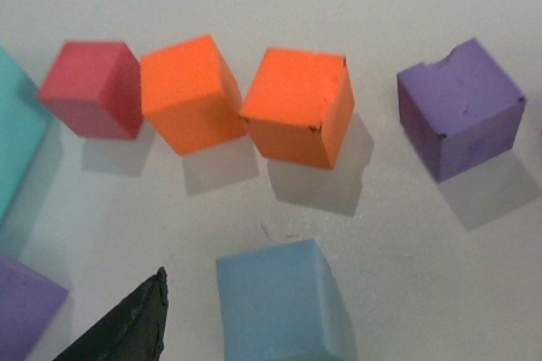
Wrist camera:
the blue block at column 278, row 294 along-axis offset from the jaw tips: 11.9 cm.
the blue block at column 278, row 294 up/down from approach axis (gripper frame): Down by 12.0 cm.
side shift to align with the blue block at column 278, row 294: Left by 2.4 cm.
